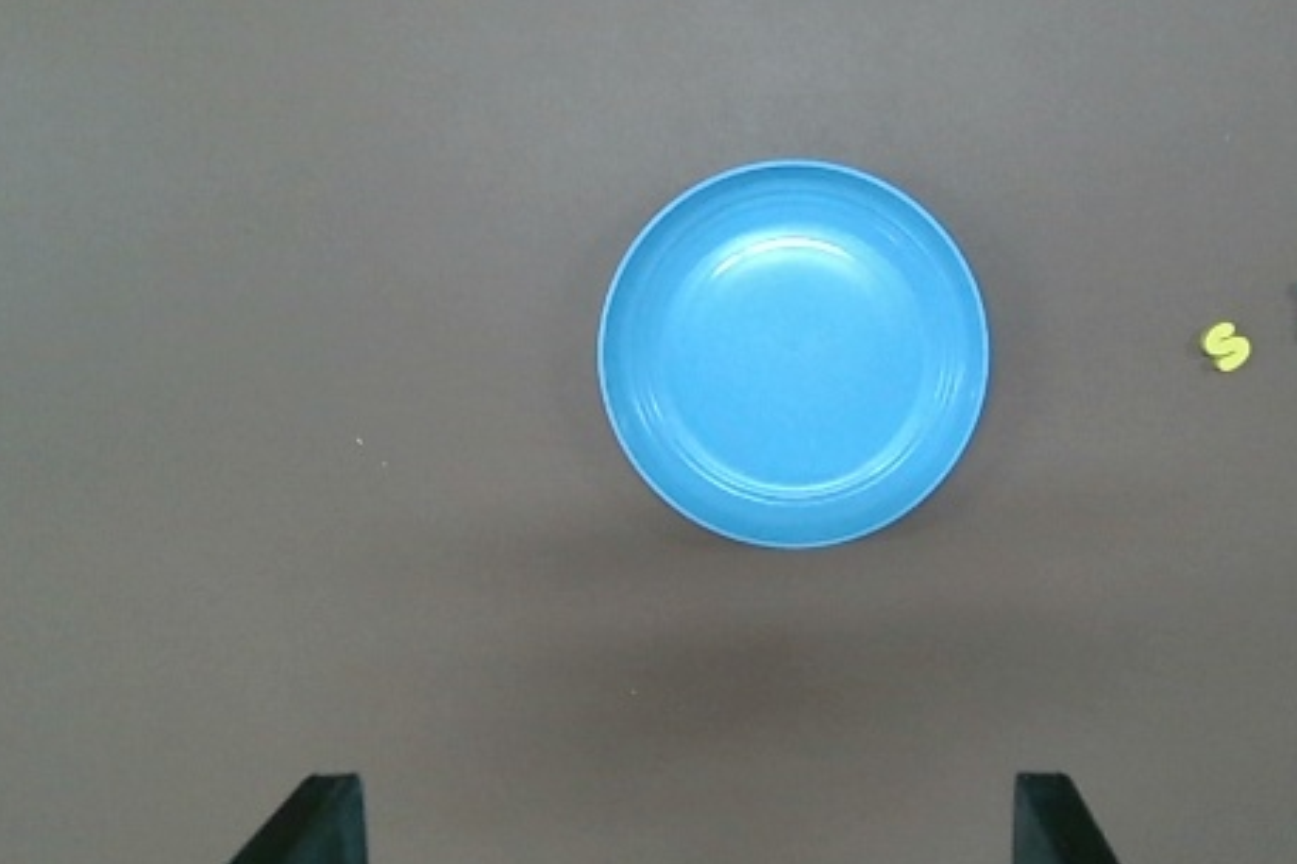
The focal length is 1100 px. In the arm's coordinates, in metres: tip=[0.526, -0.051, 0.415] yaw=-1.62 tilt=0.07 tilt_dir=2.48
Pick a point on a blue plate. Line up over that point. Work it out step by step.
Blue plate: pixel (794, 352)
Spot straight below the gripper: (773, 390)
Offset right in the image: about 0.011 m
Offset up in the image: about 0.020 m
Image right, in the arm's axes = (cos(yaw), sin(yaw)) = (cos(-1.62), sin(-1.62)) = (-0.049, -0.999)
Image up, in the arm's axes = (-sin(yaw), cos(yaw)) = (0.999, -0.049)
Move = offset right * image right + offset up * image up = 0.011 * (-0.049, -0.999) + 0.020 * (0.999, -0.049) = (0.019, -0.012) m
Goal = tip + move = (0.526, -0.051) + (0.019, -0.012) = (0.545, -0.063) m
Distance to move = sqrt(0.019^2 + (-0.012)^2) = 0.022 m
Lined up before moving (within 0.02 m)? 0.022 >= 0.02, so no
